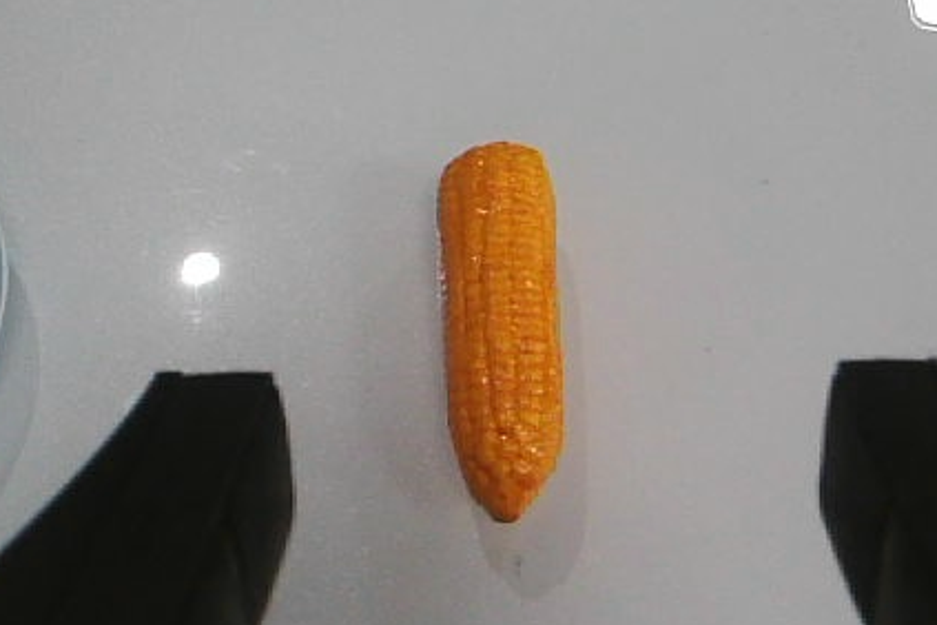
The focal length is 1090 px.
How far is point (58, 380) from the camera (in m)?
0.38
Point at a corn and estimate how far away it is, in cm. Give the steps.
Position in the image: (497, 193)
Edge pixels: (493, 145), (510, 519)
Apparent span = √((510 − 493)² + (519 − 145)²) = 374 px
Physical span ≈ 13.1 cm
Depth = focal length × physical span ÷ apparent span = 1090 × 13.1 ÷ 374 = 38.2 cm
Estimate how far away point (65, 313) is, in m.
0.40
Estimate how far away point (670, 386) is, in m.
0.40
